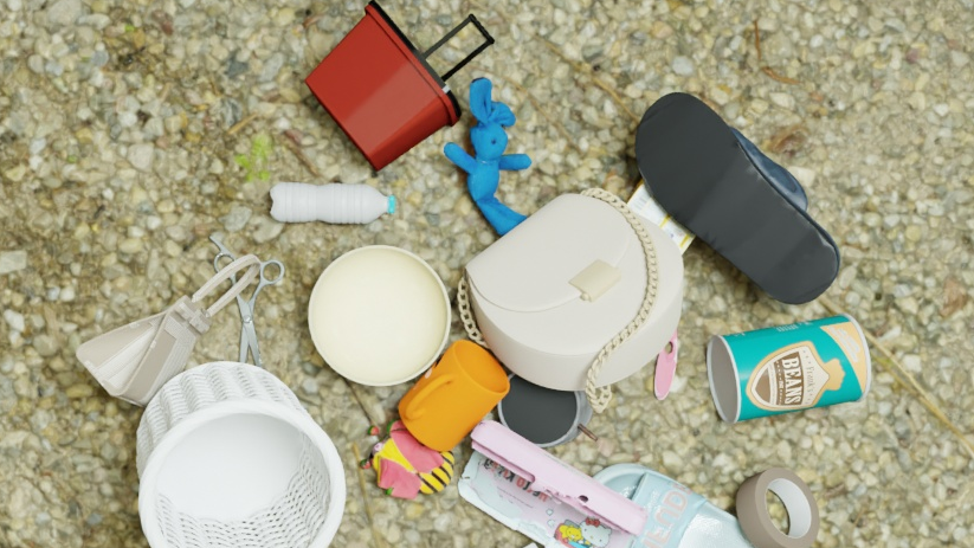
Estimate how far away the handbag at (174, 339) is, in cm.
112.8
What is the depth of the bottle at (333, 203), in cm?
120.4
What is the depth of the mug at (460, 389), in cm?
114.6
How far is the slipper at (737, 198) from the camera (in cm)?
114.9
